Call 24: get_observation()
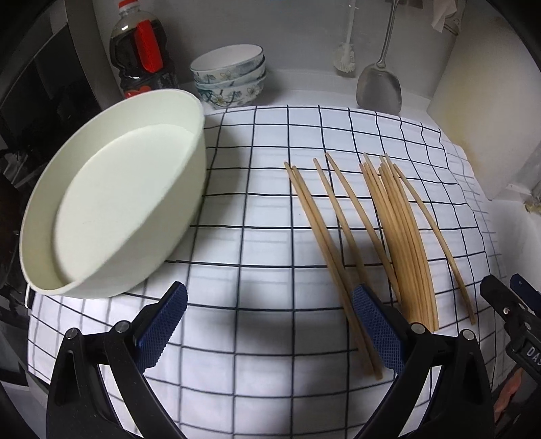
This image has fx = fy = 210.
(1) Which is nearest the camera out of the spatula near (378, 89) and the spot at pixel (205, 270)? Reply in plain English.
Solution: The nearer to the camera, of the spatula near (378, 89) and the spot at pixel (205, 270), is the spot at pixel (205, 270).
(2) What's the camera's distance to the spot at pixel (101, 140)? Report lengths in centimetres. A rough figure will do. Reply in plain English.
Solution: The spot at pixel (101, 140) appears at a camera distance of 24 cm.
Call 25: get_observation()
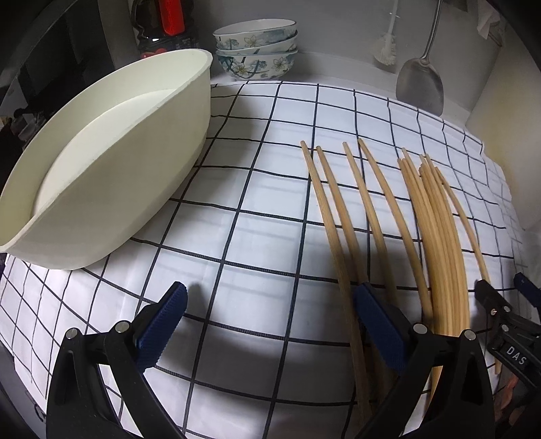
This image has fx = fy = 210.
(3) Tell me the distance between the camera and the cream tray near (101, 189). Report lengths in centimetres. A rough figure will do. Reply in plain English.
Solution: The cream tray near (101, 189) appears at a camera distance of 8 cm.
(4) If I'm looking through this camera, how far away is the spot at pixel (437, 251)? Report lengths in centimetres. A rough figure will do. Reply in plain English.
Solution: The spot at pixel (437, 251) appears at a camera distance of 12 cm.
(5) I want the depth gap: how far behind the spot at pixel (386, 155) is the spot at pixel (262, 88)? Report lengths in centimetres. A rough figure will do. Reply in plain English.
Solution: Depth-wise, the spot at pixel (262, 88) exceeds the spot at pixel (386, 155) by 3 cm.
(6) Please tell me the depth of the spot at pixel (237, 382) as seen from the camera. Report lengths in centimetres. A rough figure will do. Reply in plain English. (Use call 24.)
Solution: The spot at pixel (237, 382) has a depth from the camera of 13 cm.
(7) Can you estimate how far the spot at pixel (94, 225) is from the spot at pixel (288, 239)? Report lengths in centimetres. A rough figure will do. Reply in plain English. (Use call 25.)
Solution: The spot at pixel (94, 225) lies at a distance from the spot at pixel (288, 239) of about 12 cm.
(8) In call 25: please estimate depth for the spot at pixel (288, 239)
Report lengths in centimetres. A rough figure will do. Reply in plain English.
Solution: The estimated depth of the spot at pixel (288, 239) from the camera is 14 cm.
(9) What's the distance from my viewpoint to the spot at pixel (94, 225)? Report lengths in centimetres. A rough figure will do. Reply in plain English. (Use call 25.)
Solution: The distance from the camera to the spot at pixel (94, 225) comes out to 8 cm.
